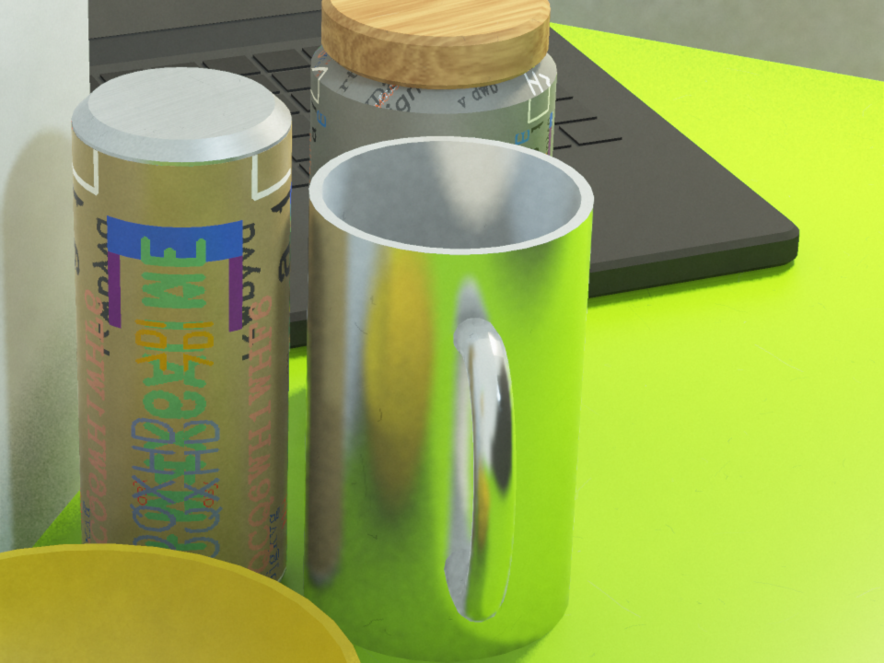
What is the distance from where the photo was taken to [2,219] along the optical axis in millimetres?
743

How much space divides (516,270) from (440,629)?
3.91 inches

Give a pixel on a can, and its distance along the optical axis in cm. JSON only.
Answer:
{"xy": [184, 314], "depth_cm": 72.3}

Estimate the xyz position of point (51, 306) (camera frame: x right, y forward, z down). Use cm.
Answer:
(-10.2, 78.3, -0.7)

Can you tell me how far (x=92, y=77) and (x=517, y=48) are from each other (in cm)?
29.2

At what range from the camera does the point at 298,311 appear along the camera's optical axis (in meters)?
0.899

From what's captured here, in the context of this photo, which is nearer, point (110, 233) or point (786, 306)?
point (110, 233)

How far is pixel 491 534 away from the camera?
0.697m

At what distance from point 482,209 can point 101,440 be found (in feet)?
0.373

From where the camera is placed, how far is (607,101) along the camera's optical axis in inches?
41.41

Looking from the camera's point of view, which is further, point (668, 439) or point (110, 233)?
point (668, 439)

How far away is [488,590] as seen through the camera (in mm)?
708

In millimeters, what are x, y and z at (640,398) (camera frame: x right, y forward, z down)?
(58, 884, 20)

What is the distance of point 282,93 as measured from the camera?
1.049 metres

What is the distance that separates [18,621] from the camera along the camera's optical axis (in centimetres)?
71.7

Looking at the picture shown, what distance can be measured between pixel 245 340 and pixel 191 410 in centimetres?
2.2

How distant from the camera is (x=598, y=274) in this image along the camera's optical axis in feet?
3.069

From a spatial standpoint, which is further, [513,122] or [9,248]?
[513,122]
